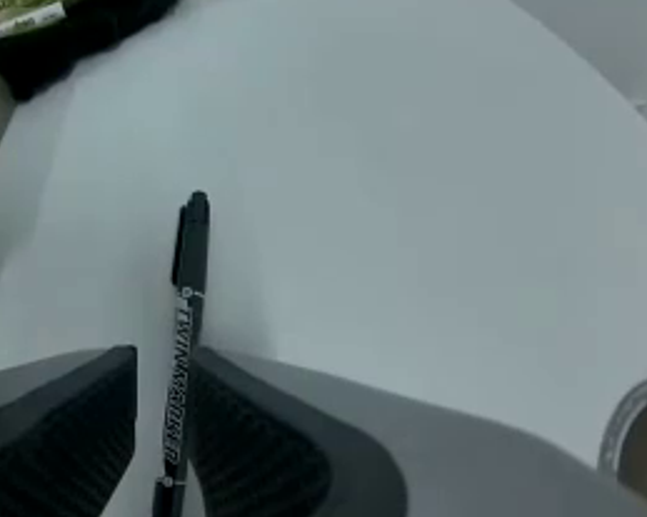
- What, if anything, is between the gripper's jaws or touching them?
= a black marker pen
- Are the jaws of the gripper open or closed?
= The gripper is open, with a gap between its jaws.
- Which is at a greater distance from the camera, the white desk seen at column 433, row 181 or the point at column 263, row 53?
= point at column 263, row 53
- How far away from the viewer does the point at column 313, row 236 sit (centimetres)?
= 17.6
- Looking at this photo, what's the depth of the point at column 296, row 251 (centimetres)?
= 17.2
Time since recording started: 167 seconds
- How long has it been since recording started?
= 167 seconds
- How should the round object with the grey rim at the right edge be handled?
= gently, keeping it level
